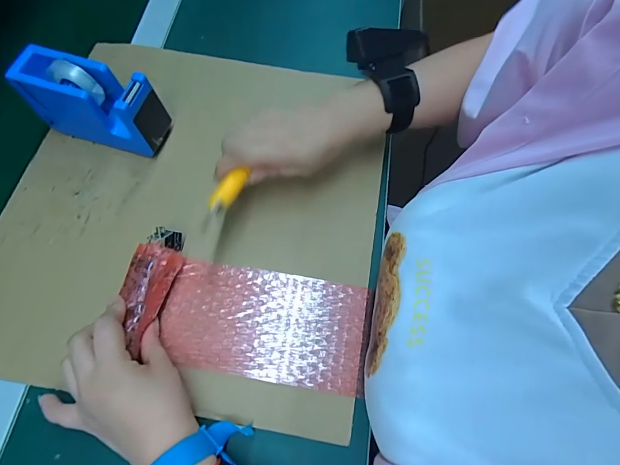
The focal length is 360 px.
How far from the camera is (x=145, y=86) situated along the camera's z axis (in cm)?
34.4

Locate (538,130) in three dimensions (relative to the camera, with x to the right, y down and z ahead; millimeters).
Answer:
(133, -59, 211)

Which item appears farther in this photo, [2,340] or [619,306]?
[2,340]

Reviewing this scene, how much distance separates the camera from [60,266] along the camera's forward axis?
0.350 meters

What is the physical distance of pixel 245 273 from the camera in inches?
13.85

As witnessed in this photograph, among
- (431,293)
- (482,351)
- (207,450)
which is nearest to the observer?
(482,351)

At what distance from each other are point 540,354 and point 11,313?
0.408 metres

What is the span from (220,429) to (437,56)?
390mm

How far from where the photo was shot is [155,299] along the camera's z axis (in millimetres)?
315

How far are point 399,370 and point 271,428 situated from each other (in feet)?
0.503

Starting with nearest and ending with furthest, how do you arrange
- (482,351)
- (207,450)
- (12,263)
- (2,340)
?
(482,351) < (207,450) < (2,340) < (12,263)

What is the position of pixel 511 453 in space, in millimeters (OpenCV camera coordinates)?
(86, 95, 155)

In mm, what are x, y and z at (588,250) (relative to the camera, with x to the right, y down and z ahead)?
(124, 8, 161)

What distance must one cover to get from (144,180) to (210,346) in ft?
0.633

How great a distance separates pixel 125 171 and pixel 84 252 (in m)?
0.096

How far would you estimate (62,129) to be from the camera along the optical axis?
0.399m

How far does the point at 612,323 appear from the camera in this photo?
14.6 cm

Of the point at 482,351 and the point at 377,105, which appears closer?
the point at 482,351

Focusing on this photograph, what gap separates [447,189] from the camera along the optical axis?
24.0cm

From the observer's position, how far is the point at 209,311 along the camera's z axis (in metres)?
0.338

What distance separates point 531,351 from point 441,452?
0.065 metres

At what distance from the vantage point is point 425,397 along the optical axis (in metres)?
0.192

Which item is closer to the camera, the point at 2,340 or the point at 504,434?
the point at 504,434
